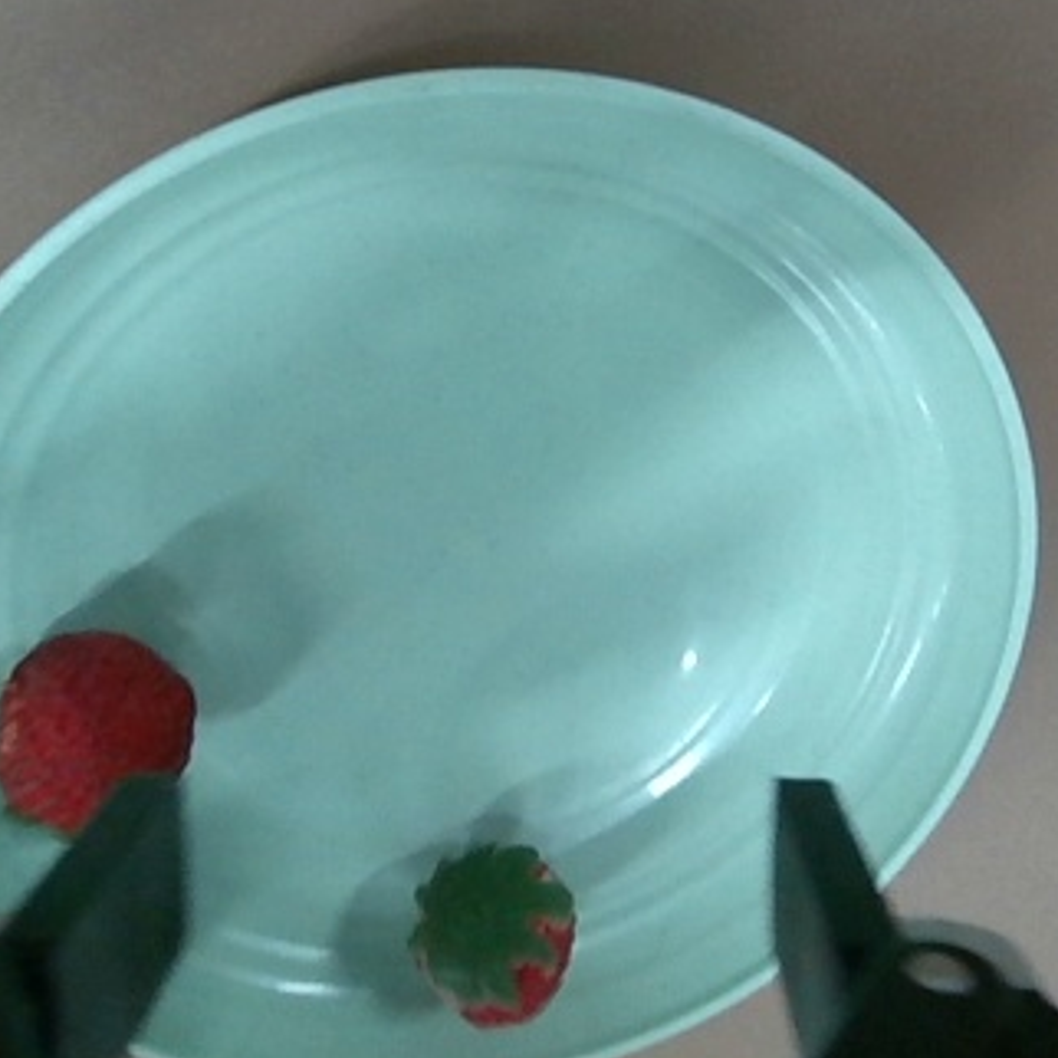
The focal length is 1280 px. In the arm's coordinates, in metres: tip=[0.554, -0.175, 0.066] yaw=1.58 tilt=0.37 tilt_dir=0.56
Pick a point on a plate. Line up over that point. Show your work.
Plate: at (451, 366)
Where the gripper would land: (423, 551)
Gap right in the image ≈ 0.007 m
Gap up in the image ≈ 0.035 m
Image right, in the arm's axes = (cos(yaw), sin(yaw)) = (cos(1.58), sin(1.58)) = (-0.009, 1.000)
Image up, in the arm's axes = (-sin(yaw), cos(yaw)) = (-1.000, -0.009)
Move = gap right × image right + gap up × image up = 0.007 × (-0.009, 1.000) + 0.035 × (-1.000, -0.009) = (-0.035, 0.007) m
Target = tip + move = (0.554, -0.175) + (-0.035, 0.007) = (0.519, -0.168) m
Length of the move = √((-0.035)² + 0.007²) = 0.036 m
Lined up to begin with (within 0.02 m)? 0.036 ≥ 0.02, so no
